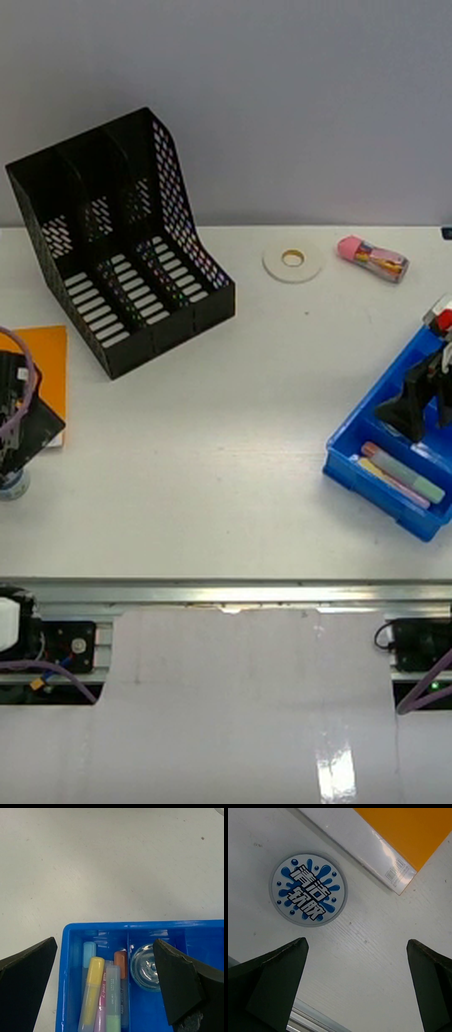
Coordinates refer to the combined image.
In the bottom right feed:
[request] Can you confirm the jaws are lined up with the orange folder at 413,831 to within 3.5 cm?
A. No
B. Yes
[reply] A
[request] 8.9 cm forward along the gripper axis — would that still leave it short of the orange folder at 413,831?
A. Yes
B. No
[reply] A
